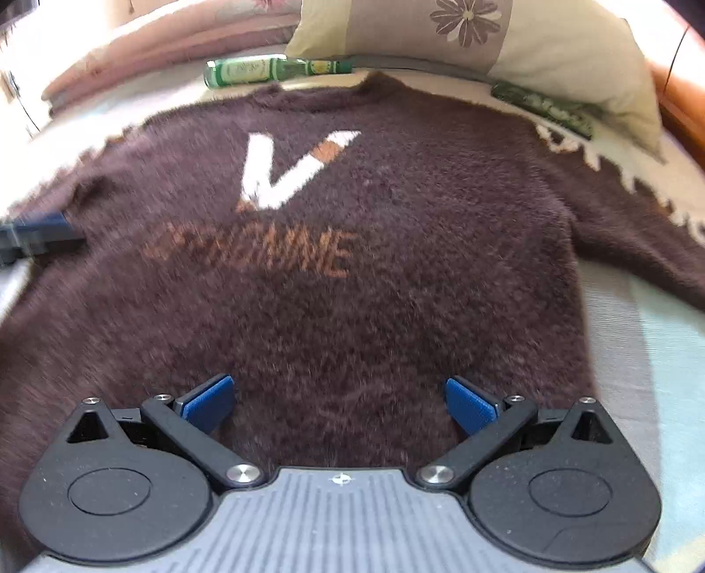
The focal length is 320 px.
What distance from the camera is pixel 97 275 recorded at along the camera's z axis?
18.8 centimetres

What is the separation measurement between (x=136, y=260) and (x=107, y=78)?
993 mm

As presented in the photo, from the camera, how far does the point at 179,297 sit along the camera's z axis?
0.565 ft

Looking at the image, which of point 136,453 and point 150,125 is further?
point 150,125

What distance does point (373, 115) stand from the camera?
28.3cm

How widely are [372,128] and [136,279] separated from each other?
23.2 cm

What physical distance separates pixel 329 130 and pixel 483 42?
30.7 centimetres

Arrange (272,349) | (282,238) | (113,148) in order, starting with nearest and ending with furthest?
1. (272,349)
2. (282,238)
3. (113,148)

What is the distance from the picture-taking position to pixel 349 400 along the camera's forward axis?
0.136 m

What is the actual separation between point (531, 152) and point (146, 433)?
0.325 meters

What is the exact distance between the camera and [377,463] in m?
0.121

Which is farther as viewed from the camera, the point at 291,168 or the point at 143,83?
the point at 143,83

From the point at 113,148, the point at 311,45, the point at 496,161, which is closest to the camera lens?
the point at 496,161

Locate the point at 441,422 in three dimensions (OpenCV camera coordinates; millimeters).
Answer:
(42, 50, 128)

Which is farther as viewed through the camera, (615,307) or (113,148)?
(113,148)

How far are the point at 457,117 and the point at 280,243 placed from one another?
227 millimetres

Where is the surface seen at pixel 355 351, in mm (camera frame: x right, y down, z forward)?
(7, 22, 148)

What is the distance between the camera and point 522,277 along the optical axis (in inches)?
6.50

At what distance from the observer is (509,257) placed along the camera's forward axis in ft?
0.567

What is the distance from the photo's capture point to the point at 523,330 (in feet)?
0.486

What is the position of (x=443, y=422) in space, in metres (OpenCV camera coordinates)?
(0.044, 0.050, 0.128)

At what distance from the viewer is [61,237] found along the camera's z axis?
0.206 metres

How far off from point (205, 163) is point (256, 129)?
67mm
